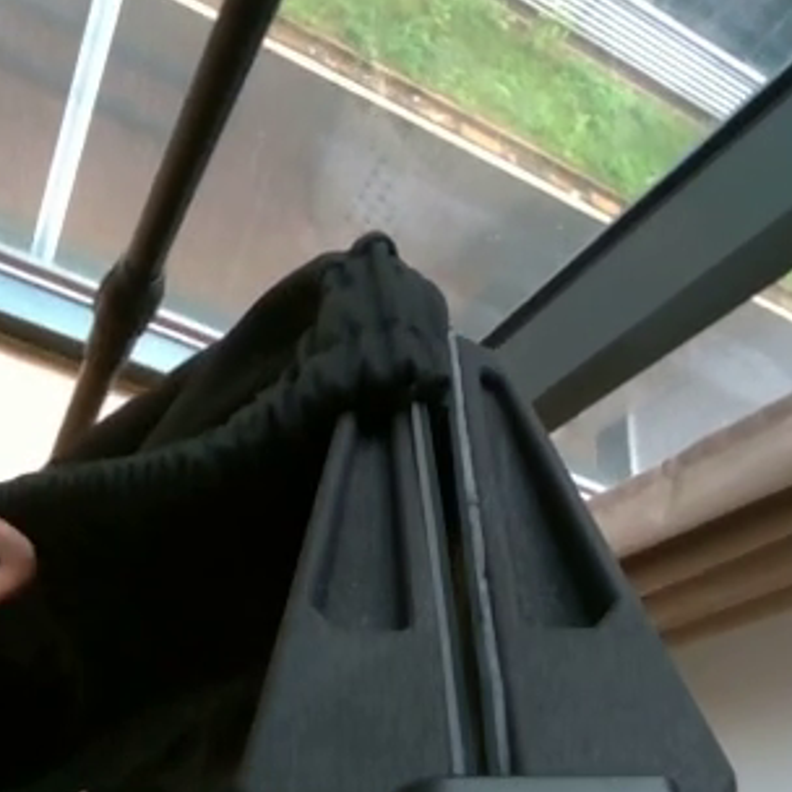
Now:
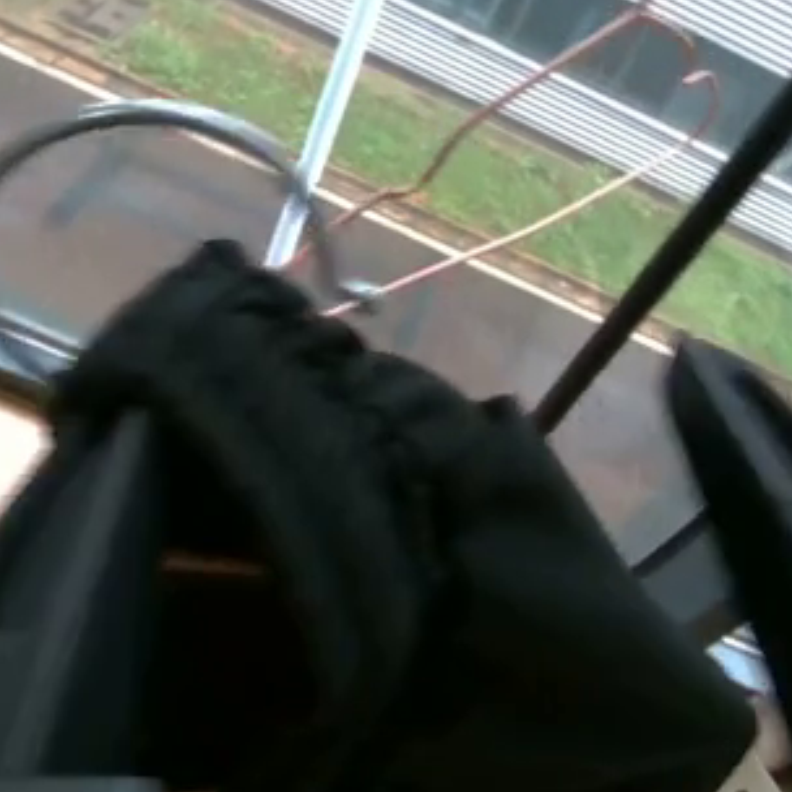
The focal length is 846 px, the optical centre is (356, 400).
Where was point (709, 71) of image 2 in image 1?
out of view
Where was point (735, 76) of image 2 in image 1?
out of view
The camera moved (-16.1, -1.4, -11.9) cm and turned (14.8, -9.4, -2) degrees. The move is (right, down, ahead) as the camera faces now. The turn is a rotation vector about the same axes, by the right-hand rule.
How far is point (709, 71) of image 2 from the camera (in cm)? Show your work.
In image 1: out of view, so can't triangulate
Depth by eye ≈ 76.4 cm
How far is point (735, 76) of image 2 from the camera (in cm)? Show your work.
In image 1: out of view, so can't triangulate
Depth by eye ≈ 76.2 cm
